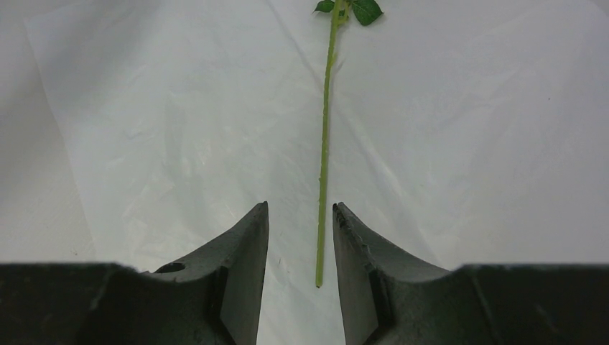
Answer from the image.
A string stretched from the creased white paper sheet at [165, 129] to the thin green stem at [324, 144] would measure 0.158 metres.
The z-distance from the camera to the creased white paper sheet at [165, 129] is 0.306 metres.
The nearer to the camera, of the thin green stem at [324, 144] and point [496, 289], is point [496, 289].
The distance from the camera to point [359, 19] exceeds that to point [467, 164] by 0.052 metres.
From the look of it, point [579, 164] is 0.270 metres from the camera.
Checking point [95, 214] against point [386, 252], the farther from the camera turns out to be point [95, 214].
In camera coordinates, point [72, 221] has a depth of 0.284 metres.
